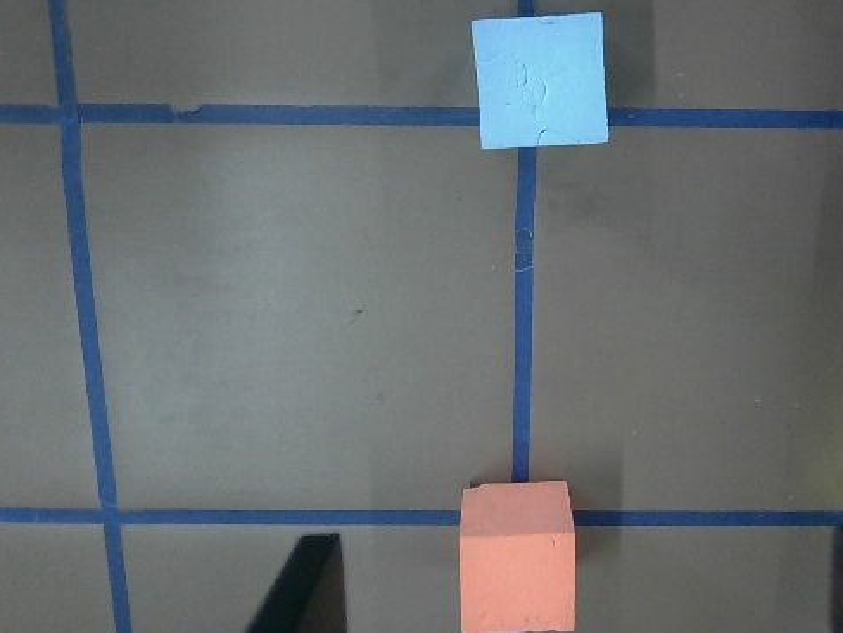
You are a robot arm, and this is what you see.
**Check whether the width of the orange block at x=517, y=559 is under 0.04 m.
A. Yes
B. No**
B

